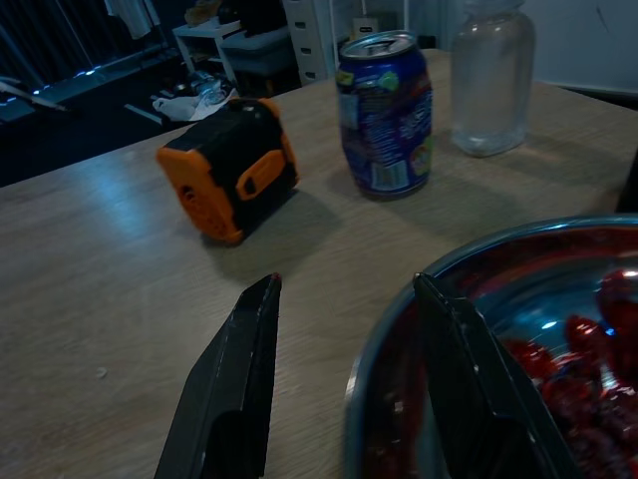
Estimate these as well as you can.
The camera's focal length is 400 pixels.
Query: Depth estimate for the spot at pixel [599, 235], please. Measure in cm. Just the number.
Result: 15.9
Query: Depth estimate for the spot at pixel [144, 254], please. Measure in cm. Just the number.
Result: 28.7
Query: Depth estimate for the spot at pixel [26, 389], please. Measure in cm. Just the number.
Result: 21.0
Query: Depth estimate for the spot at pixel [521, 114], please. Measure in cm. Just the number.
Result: 29.0
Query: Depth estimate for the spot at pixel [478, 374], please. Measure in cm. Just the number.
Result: 7.1
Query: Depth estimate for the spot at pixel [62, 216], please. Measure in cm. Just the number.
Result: 36.2
